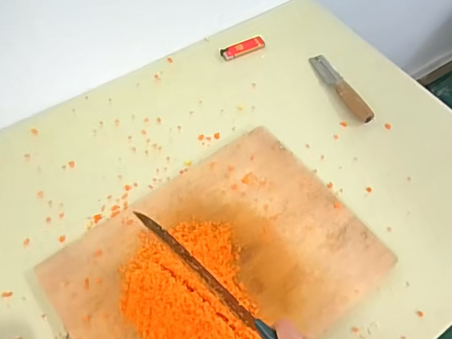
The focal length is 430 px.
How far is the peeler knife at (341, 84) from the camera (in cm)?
71.1
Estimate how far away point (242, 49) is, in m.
0.754
